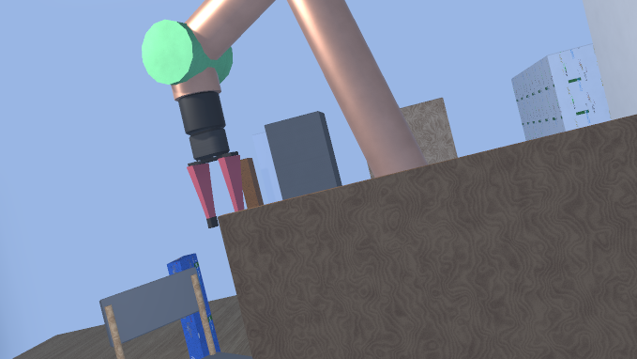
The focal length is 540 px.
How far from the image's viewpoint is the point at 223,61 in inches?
36.32

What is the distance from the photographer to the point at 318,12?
0.766m

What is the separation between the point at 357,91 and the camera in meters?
0.756

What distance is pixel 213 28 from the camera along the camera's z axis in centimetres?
85.0

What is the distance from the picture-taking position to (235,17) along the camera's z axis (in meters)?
0.839

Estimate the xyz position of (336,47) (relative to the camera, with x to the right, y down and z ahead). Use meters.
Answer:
(0.025, -0.186, 0.762)

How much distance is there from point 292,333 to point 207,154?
0.367 m

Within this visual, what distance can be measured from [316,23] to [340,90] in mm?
100

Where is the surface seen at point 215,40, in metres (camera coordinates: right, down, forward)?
(-0.163, -0.219, 0.862)

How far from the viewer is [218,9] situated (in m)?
0.837

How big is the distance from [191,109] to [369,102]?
0.306m

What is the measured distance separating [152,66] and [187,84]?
0.207ft

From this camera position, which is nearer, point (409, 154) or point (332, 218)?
point (332, 218)

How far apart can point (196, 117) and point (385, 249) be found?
418 millimetres

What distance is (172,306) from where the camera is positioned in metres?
2.357

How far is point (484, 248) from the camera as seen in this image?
0.607 meters

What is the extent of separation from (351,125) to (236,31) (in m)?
0.249

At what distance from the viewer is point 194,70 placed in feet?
2.848

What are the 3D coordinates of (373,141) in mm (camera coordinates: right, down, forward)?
(77, -53, 754)
